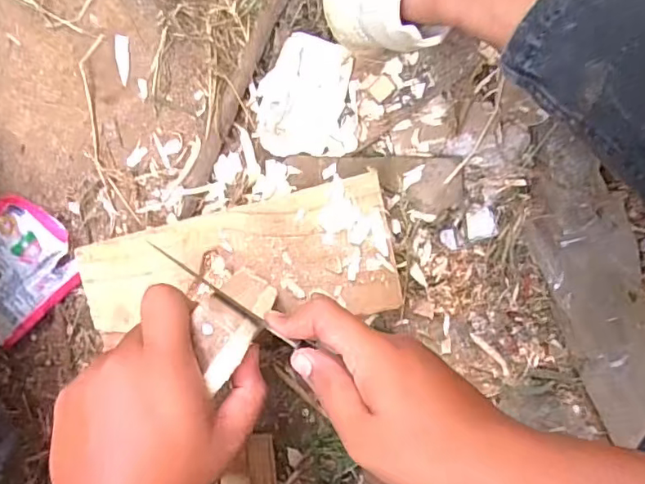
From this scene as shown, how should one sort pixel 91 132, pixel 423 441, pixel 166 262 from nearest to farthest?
pixel 423 441 < pixel 166 262 < pixel 91 132

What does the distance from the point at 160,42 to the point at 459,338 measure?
39.4cm

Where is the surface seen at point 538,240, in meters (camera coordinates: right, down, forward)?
(0.196, -0.001, 0.511)

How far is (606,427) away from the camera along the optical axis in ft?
1.706

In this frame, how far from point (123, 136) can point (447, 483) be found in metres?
0.405

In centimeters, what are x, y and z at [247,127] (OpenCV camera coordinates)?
(-7.2, -11.0, 52.2)

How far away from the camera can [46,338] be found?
0.526m

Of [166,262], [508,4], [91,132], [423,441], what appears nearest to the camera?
[423,441]

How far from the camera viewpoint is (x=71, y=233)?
1.703 feet

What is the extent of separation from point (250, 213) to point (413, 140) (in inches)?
6.69

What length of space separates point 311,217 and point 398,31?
16.0cm

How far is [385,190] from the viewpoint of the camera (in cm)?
51.4

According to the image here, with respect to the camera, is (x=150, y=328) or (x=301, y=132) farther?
(x=301, y=132)

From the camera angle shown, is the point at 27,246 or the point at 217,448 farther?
the point at 27,246

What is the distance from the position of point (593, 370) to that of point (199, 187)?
401 mm

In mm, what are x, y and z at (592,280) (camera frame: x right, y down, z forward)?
(241, 35, 504)

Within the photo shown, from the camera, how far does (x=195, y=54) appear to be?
507 millimetres

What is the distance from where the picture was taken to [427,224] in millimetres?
522

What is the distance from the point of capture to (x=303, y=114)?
508mm

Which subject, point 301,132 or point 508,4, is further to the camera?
point 301,132

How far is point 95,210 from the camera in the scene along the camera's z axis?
516mm

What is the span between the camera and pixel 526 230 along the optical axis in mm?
513

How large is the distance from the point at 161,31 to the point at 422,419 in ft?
1.332
